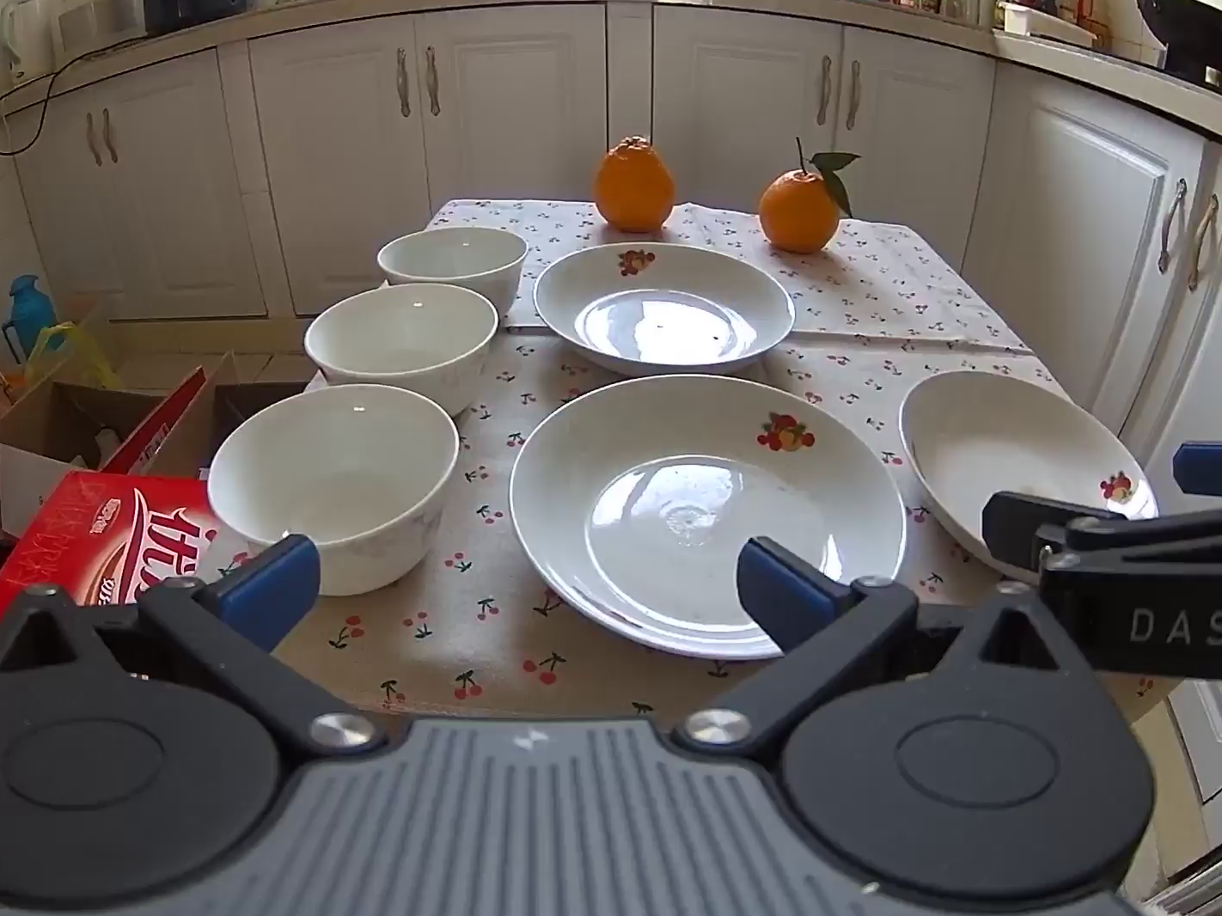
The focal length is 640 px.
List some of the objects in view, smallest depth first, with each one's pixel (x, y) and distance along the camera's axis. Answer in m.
1. white bowl: [362, 472]; 0.304 m
2. white plate: [638, 502]; 0.306 m
3. white plate: [968, 437]; 0.329 m
4. white bowl: [431, 340]; 0.404 m
5. white plate: [632, 308]; 0.477 m
6. white bowl: [487, 262]; 0.492 m
7. orange fruit: [797, 213]; 0.558 m
8. orange fruit: [634, 192]; 0.593 m
9. brown cardboard box: [192, 444]; 0.747 m
10. blue plastic bottle: [33, 311]; 1.241 m

